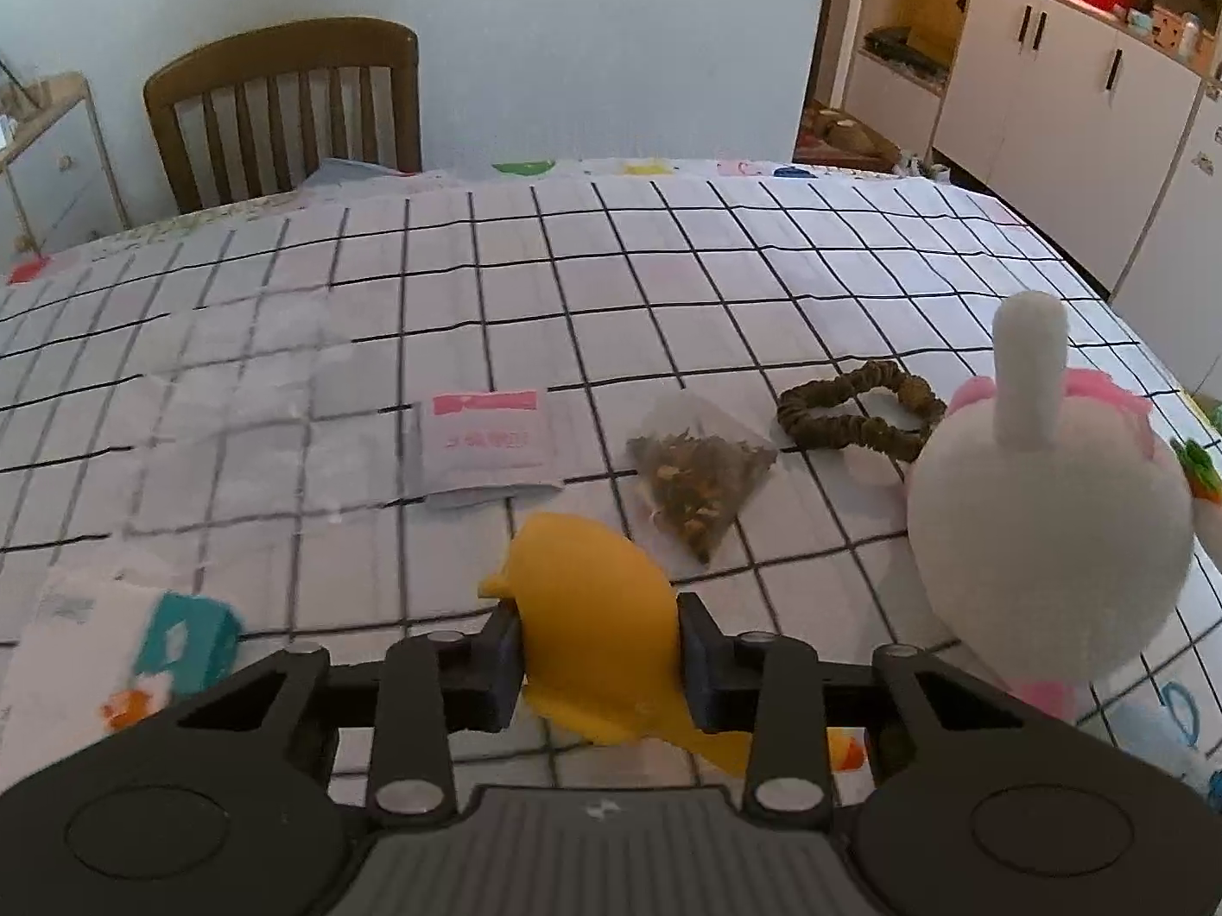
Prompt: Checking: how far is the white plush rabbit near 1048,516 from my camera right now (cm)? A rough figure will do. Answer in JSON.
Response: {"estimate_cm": 14}

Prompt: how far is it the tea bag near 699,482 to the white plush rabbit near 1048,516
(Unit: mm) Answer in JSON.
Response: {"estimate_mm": 118}

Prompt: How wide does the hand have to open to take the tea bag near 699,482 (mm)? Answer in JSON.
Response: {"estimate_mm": 45}

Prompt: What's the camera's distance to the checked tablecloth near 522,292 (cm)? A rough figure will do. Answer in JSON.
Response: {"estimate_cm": 30}

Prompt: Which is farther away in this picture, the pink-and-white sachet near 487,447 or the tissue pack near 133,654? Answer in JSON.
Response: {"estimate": "pink-and-white sachet"}

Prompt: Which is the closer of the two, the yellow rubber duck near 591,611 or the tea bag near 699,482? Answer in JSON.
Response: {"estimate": "yellow rubber duck"}

